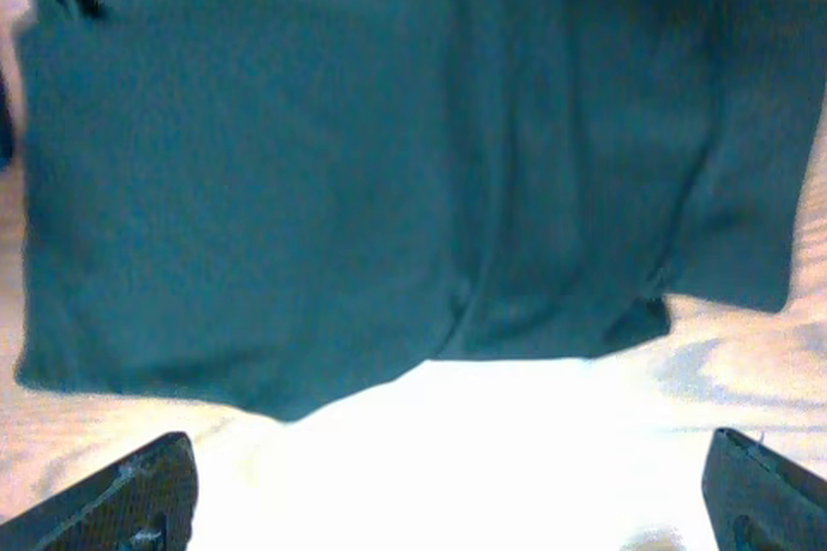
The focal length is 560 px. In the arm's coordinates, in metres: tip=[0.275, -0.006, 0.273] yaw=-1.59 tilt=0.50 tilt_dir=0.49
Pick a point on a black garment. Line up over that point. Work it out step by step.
Black garment: pixel (388, 165)
Spot straight below the gripper: (558, 330)
Error right in the picture ≈ -0.120 m
Error up in the picture ≈ 0.114 m
Picture right, in the arm's axes = (cos(yaw), sin(yaw)) = (cos(-1.59), sin(-1.59)) = (-0.019, -1.000)
Picture up, in the arm's axes = (-sin(yaw), cos(yaw)) = (1.000, -0.019)
Move = error right × picture right + error up × picture up = -0.120 × (-0.019, -1.000) + 0.114 × (1.000, -0.019) = (0.116, 0.118) m
Target = tip + move = (0.275, -0.006) + (0.116, 0.118) = (0.391, 0.112) m
Length of the move = √(0.116² + 0.118²) = 0.165 m
Lined up before the move (within 0.02 m)? 0.165 ≥ 0.02, so no
